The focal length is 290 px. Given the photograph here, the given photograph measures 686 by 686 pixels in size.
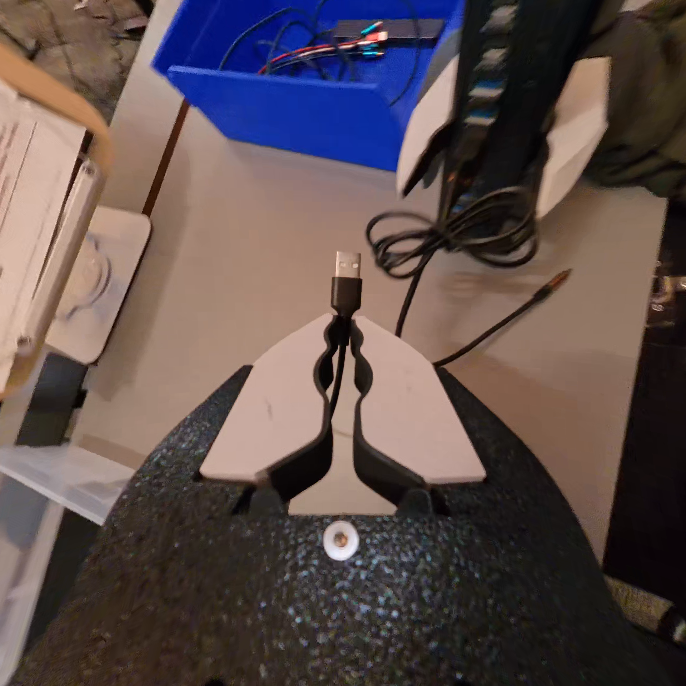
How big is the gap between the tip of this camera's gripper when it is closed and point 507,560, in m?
0.11

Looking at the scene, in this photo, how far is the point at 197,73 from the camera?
285mm

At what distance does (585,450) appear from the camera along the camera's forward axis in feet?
0.72

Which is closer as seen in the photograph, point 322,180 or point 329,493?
point 329,493

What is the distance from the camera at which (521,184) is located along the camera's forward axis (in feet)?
0.58

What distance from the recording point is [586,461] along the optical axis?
0.716 ft

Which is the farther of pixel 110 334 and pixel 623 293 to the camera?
pixel 110 334

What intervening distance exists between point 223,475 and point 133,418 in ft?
1.28

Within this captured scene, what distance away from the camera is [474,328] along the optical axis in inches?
10.21

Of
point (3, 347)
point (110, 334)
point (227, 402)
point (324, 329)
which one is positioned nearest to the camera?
point (227, 402)

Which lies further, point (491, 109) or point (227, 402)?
point (491, 109)

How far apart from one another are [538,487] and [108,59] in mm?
3095

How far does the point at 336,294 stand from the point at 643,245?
270 mm

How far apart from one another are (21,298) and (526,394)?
480 millimetres

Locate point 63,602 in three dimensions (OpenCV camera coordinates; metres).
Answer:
(-0.276, 0.257, 0.285)

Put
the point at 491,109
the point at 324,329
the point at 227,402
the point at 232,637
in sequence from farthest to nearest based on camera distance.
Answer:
the point at 491,109, the point at 324,329, the point at 227,402, the point at 232,637

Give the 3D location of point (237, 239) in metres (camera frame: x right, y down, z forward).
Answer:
(-0.133, -0.131, 0.364)

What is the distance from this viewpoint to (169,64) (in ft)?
1.05

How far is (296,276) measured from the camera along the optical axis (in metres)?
0.33

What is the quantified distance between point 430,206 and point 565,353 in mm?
183

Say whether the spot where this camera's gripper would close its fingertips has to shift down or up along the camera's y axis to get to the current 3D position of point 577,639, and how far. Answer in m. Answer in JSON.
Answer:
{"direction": "down", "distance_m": 0.051}

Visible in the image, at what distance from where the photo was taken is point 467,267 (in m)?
0.27

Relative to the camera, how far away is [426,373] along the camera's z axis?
0.09 meters

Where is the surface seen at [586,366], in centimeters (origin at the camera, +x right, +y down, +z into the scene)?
(19.4, 1.8, 22.9)

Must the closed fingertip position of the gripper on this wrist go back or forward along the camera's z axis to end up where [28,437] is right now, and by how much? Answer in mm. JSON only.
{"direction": "forward", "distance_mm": 276}

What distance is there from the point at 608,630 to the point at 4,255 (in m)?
0.45

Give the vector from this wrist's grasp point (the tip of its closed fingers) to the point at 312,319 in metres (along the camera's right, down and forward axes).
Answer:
(-0.033, -0.015, 0.169)
